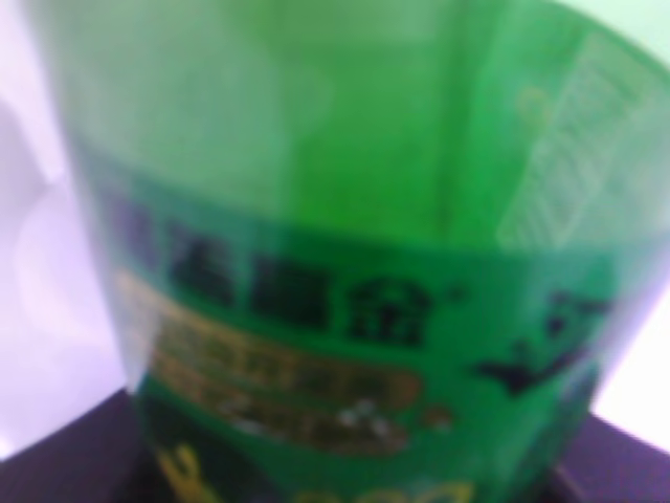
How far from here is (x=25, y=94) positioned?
0.686 ft
